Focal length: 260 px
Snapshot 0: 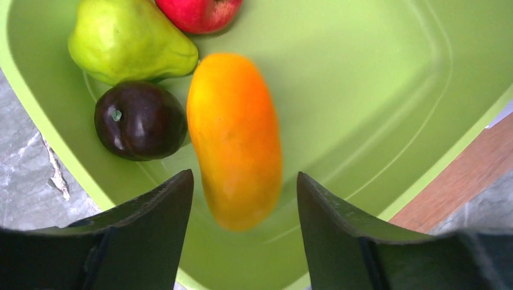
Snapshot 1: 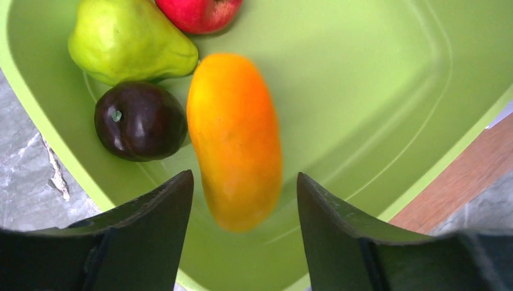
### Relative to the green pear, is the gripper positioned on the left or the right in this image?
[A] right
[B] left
A

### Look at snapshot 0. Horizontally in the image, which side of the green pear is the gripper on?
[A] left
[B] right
B

